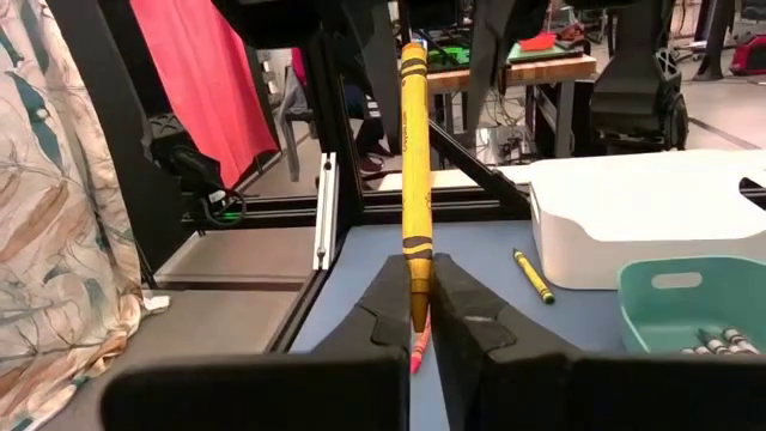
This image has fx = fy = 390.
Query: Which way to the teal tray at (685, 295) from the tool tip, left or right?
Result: Right
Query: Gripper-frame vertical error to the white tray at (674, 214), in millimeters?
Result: Down: 76 millimeters
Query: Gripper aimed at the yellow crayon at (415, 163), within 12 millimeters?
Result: No
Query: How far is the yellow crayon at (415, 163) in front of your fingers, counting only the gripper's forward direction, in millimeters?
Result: 18 millimeters
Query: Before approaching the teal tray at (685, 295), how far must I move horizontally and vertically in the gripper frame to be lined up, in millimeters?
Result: Right: 220 millimeters, down: 104 millimeters
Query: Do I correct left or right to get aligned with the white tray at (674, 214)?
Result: Right
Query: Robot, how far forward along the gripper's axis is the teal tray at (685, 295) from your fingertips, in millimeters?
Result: 156 millimeters
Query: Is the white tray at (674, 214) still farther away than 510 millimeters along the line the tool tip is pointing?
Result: No
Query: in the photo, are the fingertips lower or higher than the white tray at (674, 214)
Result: Lower
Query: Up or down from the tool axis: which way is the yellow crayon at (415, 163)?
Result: Up
